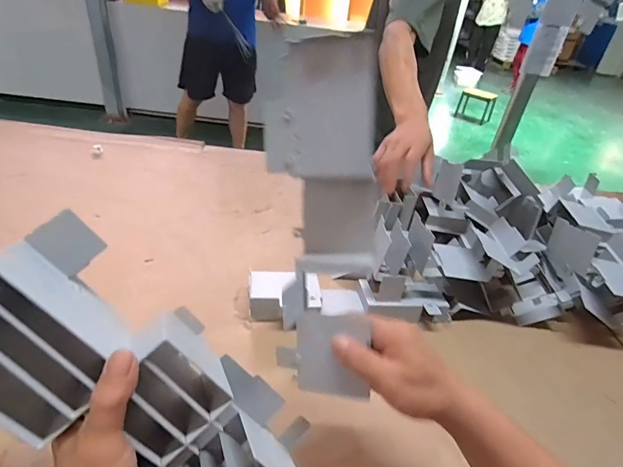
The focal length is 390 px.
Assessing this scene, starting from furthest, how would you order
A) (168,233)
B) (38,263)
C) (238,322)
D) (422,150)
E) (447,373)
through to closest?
1. (168,233)
2. (422,150)
3. (238,322)
4. (447,373)
5. (38,263)

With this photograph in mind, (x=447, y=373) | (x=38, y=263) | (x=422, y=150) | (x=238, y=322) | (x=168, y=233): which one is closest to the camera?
(x=38, y=263)

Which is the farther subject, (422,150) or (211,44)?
(211,44)

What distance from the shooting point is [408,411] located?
333mm

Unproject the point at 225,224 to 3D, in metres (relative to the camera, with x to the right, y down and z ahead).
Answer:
(-0.178, -0.019, 0.796)

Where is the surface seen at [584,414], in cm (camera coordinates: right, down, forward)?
(36.3, 24.1, 51.6)

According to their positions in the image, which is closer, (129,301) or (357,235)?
(357,235)

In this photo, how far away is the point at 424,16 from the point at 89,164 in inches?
34.52

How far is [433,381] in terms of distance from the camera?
335 millimetres

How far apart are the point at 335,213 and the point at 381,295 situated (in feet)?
0.97

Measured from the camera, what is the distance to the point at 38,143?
1002mm

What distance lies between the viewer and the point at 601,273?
612 mm

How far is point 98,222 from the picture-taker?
0.77m

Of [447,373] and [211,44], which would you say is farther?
[211,44]

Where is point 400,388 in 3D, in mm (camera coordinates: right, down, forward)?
(76, 133, 330)

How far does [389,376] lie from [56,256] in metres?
0.29

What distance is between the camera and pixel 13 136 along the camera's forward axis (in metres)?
1.02

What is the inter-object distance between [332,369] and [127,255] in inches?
18.88

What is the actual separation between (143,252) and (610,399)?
2.504 ft

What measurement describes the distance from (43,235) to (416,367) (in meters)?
0.32

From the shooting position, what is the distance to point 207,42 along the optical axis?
211.8 cm

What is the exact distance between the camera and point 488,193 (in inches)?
31.26

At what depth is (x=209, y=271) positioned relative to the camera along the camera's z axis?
0.69 m
